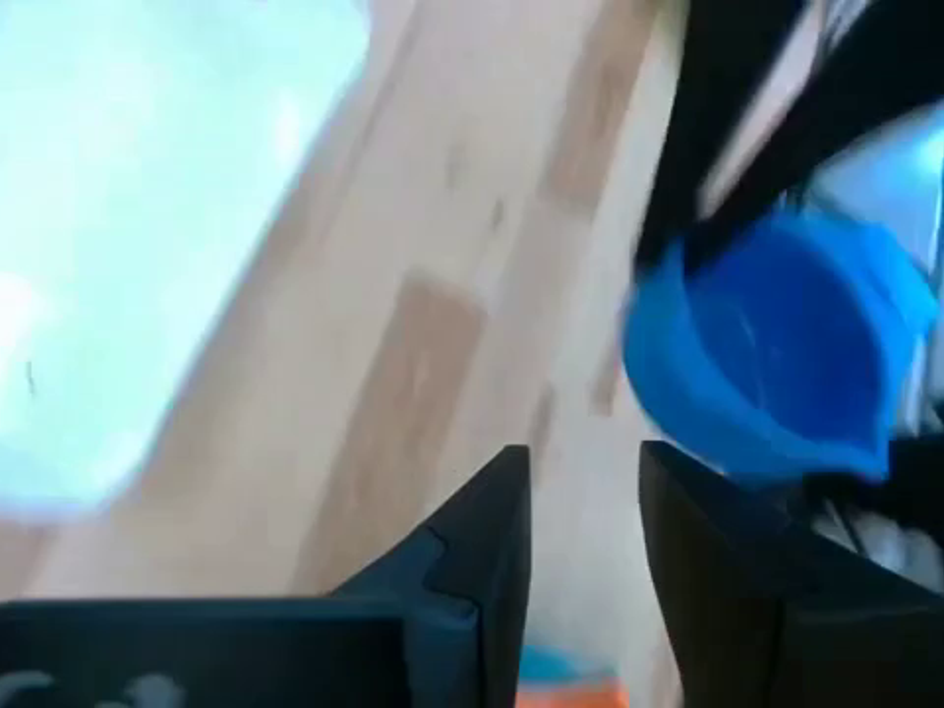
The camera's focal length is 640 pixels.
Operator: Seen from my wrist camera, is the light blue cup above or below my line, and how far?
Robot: 0.3cm up.
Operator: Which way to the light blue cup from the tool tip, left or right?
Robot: Right.
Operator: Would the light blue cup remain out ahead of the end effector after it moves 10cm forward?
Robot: No.
